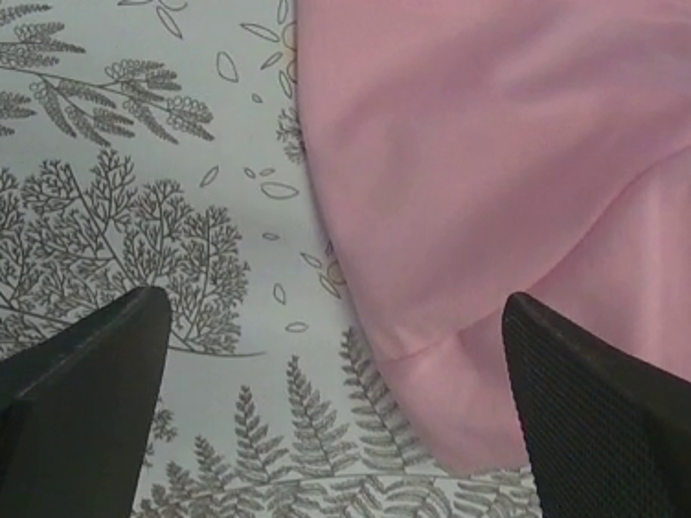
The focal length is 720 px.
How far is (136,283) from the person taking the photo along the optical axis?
0.692 ft

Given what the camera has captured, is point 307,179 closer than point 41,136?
No

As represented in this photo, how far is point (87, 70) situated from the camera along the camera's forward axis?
19.4 centimetres

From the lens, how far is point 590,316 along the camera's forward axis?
6.95 inches

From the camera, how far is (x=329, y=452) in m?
0.239

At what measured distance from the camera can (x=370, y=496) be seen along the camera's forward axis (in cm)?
24.6

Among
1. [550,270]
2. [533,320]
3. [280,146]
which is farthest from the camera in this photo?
[280,146]

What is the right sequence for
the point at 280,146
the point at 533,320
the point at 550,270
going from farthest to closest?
the point at 280,146, the point at 550,270, the point at 533,320

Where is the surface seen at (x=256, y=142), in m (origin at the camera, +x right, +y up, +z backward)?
(-0.026, 0.034, -0.210)

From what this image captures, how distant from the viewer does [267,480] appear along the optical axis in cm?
23.6

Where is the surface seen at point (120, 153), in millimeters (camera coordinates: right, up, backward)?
(-64, 30, -201)

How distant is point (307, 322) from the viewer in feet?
0.743

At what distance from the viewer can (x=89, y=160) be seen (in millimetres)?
200

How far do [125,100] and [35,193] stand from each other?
0.119ft

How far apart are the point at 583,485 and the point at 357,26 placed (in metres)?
0.149

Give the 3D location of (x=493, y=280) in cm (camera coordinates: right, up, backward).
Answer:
(3.9, -0.5, -19.0)

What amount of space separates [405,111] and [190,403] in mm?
111

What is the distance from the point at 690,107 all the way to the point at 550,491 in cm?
10.4

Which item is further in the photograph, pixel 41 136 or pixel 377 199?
pixel 377 199

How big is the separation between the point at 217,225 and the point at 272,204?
1.7cm

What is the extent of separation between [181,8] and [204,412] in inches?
4.75

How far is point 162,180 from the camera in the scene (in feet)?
0.675
